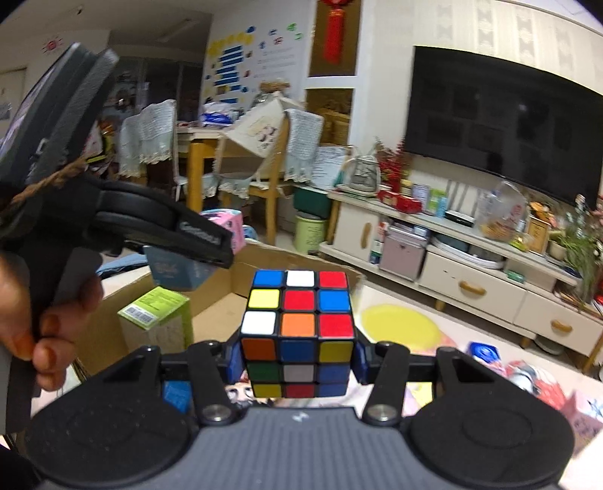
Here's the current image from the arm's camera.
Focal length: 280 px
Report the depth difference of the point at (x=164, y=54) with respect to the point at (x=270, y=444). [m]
Approximately 2.73 metres.
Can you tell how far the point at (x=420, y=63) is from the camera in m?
Approximately 1.07 metres.
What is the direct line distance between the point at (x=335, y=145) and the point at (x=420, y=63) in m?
Approximately 0.71 metres.
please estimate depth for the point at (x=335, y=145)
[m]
Approximately 1.54 metres.
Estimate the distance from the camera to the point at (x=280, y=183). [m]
Approximately 1.52 metres.
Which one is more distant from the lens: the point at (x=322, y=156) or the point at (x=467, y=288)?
The point at (x=322, y=156).
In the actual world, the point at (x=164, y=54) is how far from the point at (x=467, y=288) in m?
Approximately 4.39 metres.
